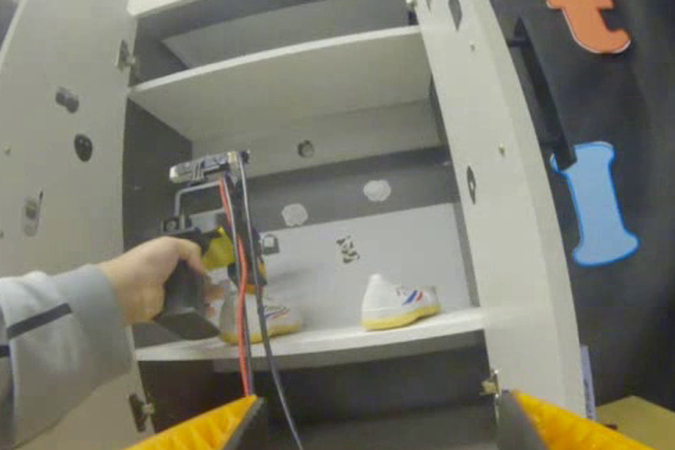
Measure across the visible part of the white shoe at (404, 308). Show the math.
True size: about 8.5 cm
Edge pixels: (364, 299), (429, 315)
Size in the image = sqrt((429 - 364)^2 + (315 - 299)^2) = 67 px
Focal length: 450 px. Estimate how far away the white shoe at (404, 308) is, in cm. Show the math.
Distance from the camera = focal length * true size / size in the image = 450 * 8.5 / 67 = 57.1 cm
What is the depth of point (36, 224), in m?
0.36
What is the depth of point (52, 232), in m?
0.39
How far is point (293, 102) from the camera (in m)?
0.77
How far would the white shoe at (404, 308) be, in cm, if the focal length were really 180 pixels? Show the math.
Distance from the camera = focal length * true size / size in the image = 180 * 8.5 / 67 = 22.8 cm
